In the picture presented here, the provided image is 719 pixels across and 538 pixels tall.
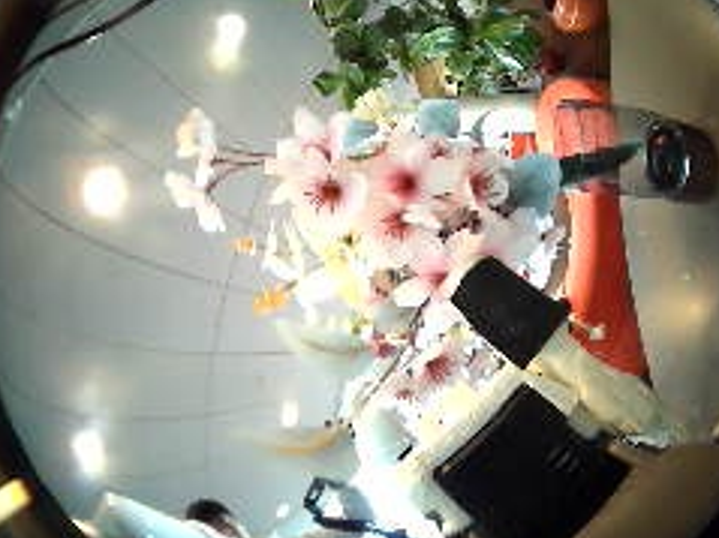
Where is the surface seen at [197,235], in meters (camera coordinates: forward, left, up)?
(1.657, 1.342, 0.243)

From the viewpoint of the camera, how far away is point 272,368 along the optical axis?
2448 mm

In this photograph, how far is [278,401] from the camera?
2507 millimetres

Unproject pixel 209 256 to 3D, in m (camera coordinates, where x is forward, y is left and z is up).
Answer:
(1.775, 1.289, 0.081)

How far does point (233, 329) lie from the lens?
2018mm

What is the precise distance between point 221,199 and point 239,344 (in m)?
1.34

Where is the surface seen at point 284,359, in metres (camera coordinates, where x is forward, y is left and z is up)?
(2.612, 0.911, -1.078)

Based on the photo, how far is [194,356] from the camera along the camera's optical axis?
5.438ft

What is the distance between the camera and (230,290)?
1.98 metres

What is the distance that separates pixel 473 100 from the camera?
7.256 ft

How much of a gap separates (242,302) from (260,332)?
1.322 feet

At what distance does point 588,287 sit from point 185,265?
2509mm

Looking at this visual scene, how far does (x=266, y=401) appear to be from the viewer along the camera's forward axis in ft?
7.71

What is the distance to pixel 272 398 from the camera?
2429mm

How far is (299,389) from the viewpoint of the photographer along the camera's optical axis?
2.83 meters
